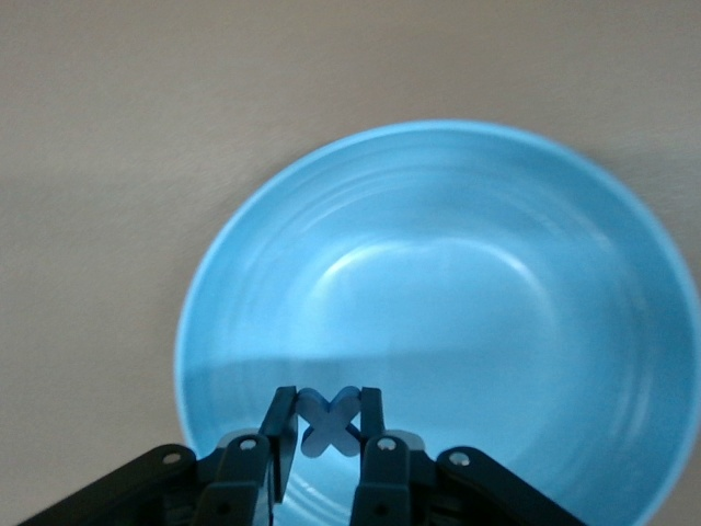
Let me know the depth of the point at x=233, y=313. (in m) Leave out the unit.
0.173

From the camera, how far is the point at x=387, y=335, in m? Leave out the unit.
0.181

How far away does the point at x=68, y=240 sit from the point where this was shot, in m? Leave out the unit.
0.185

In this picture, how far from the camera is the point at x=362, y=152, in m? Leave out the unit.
0.154

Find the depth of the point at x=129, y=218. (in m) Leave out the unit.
0.182

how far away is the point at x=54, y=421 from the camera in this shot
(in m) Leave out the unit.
0.200

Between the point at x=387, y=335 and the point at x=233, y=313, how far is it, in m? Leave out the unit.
0.064

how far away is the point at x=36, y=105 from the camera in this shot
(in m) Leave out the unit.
0.176

